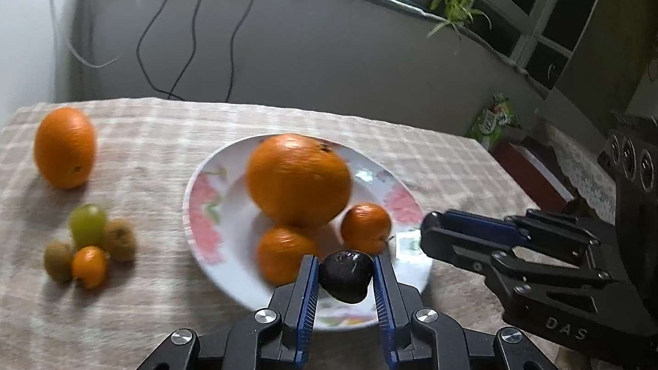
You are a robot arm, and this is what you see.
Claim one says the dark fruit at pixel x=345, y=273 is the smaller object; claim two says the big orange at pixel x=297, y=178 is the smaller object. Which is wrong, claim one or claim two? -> Claim two.
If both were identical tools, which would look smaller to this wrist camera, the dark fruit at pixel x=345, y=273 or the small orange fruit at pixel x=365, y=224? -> The small orange fruit.
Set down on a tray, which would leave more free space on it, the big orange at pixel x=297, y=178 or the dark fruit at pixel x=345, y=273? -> The dark fruit.
